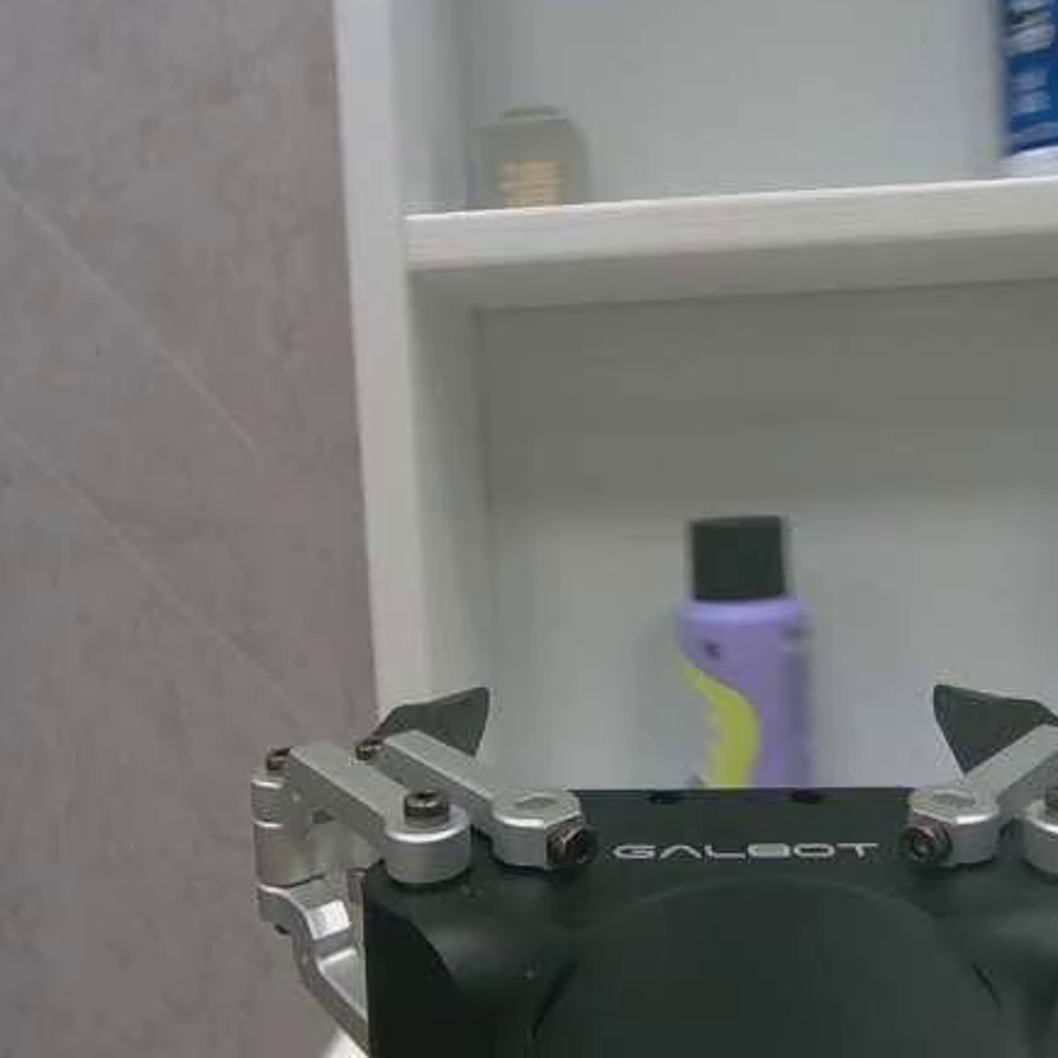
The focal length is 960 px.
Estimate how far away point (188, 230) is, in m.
0.402
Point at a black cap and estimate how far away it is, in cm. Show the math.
Position in the image: (739, 552)
Endpoints: (691, 559), (783, 559)
Size in the image = 783 - 691 = 92 px
Physical size ≈ 3.2 cm
Distance from the camera = focal length × physical size / size in the image = 960 × 3.2 / 92 = 33.4 cm
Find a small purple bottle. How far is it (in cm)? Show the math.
Position in the image: (739, 625)
Endpoints: (686, 653), (803, 651)
Size in the image = √((803 - 686)² + (653 - 651)²) = 117 px
Physical size ≈ 3.9 cm
Distance from the camera = focal length × physical size / size in the image = 960 × 3.9 / 117 = 32.0 cm
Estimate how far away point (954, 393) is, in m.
0.386
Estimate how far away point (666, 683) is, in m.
0.396
